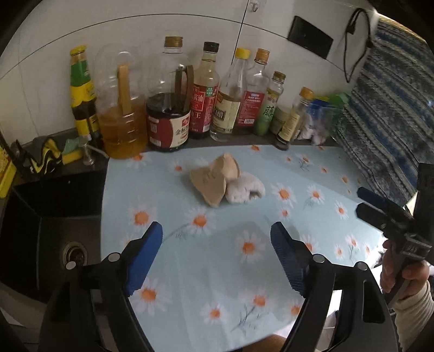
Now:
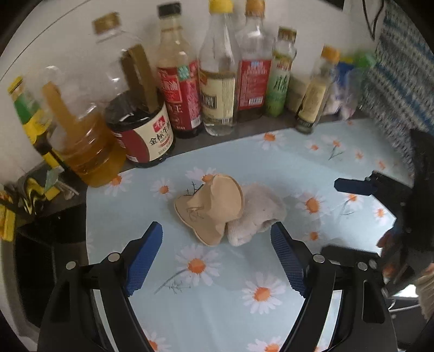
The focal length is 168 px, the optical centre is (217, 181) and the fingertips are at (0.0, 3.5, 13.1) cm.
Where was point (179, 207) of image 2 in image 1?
[194, 174]
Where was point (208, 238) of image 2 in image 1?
[212, 196]
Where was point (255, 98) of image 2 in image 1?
[249, 119]
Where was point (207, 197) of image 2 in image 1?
[220, 162]
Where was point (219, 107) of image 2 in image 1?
[225, 119]
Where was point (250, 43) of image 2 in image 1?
[253, 80]
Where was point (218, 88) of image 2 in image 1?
[228, 106]
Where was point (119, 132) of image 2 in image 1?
[158, 118]
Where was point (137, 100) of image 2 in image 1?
[175, 101]
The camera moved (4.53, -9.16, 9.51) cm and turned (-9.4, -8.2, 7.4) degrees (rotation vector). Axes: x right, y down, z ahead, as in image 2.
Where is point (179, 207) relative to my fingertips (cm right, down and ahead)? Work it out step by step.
Match in image 1: (194, 174)
Lens distortion: small
With the camera's turn undone = (194, 174) rotated by (9.4, 8.2, -7.4) degrees = (215, 148)
Parallax in y = 148 − 207 = -59 px
Pixels from centre = 148 − 181 = -33 px
Depth = (focal length × move down − pixels from centre × move ahead) ÷ parallax = (168 × (-9.16) − (-33) × 9.51) ÷ (-59) = (-1538.88 − (-313.83)) ÷ (-59) = -1225.05 ÷ (-59) = 20.8 cm
Right of the camera = (x − centre x) × depth ÷ focal length = (179 − 217) × 20.8 ÷ 168 = -4.7 cm
Down from the camera = (y − centre y) × depth ÷ focal length = (207 − 181) × 20.8 ÷ 168 = 3.2 cm
From the fingertips = (right, down, depth) − fingertips = (-4.7, 3.2, 20.8) − (0.0, 3.5, 13.1) = (-4.7, -0.3, 7.7) cm
Between the fingers? no
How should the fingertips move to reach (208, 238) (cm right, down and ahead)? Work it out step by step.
Match in image 1: (212, 196)
Lens distortion: small
With the camera's turn undone = (212, 196) rotated by (9.4, 8.2, -7.4) degrees = (236, 167)
Parallax in y = 167 − 238 = -71 px
Pixels from centre = 167 − 181 = -14 px
Depth = (focal length × move down − pixels from centre × move ahead) ÷ parallax = (168 × (-9.16) − (-14) × 9.51) ÷ (-71) = (-1538.88 − (-133.14)) ÷ (-71) = -1405.74 ÷ (-71) = 19.8 cm
Right of the camera ≈ -1.2 cm
Down from the camera ≈ 7.1 cm
From the fingertips = (right, down, depth) − fingertips = (-1.2, 7.1, 19.8) − (0.0, 3.5, 13.1) = (-1.2, 3.6, 6.7) cm
Between the fingers? no
